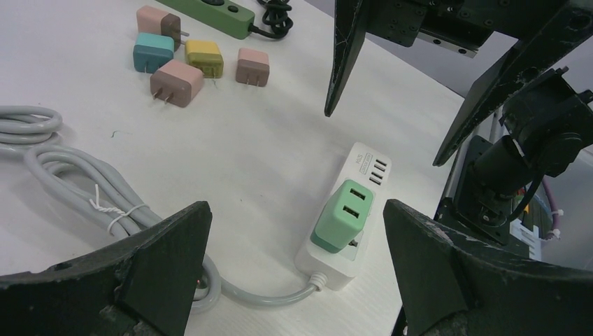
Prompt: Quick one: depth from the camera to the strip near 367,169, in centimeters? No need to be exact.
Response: 32

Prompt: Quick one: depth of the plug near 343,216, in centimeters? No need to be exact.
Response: 21

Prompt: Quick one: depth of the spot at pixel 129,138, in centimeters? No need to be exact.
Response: 29

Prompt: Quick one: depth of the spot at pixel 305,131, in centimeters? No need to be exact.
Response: 37

